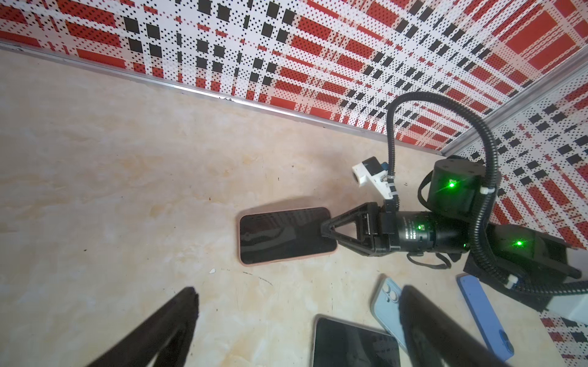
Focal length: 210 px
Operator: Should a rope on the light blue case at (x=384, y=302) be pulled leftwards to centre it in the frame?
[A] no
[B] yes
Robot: B
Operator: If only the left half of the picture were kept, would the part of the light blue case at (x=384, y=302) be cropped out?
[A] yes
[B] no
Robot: A
